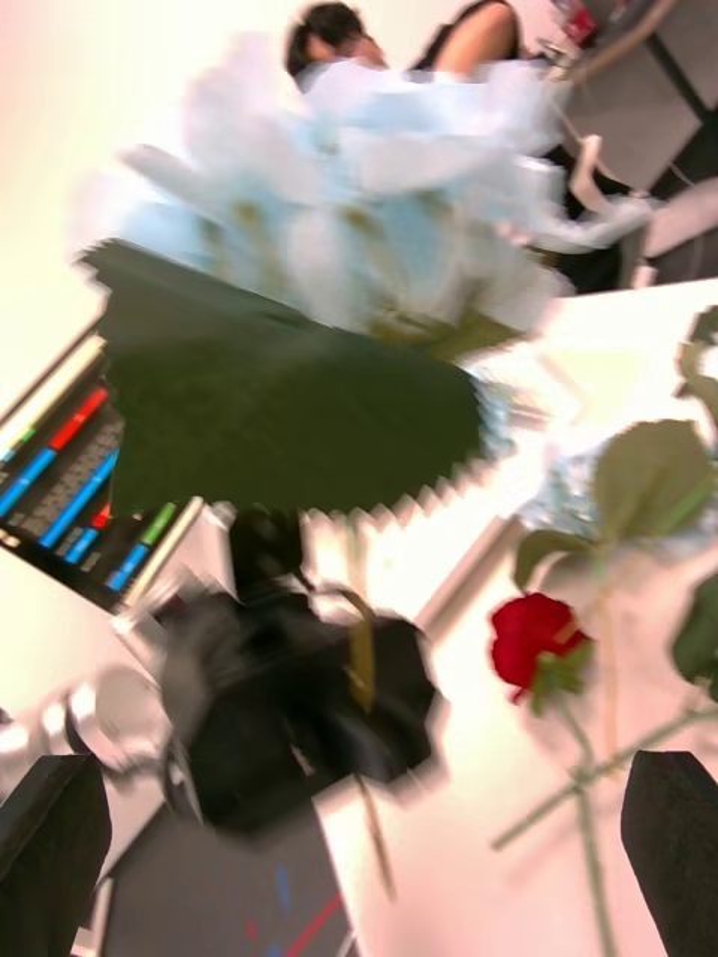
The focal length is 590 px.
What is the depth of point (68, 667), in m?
2.33
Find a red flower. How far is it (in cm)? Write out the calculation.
Pixel: (524, 630)
Edge pixels: (494, 667), (566, 604)
Span in the image = sqrt((566 - 494)^2 + (667 - 604)^2) = 96 px
Real span: about 7.8 cm
Distance from the camera = focal length * real span / span in the image = 590 * 7.8 / 96 = 47.9 cm
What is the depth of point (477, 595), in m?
0.64
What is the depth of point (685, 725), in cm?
38.4
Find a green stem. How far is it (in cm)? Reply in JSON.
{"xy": [687, 719], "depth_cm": 38.5}
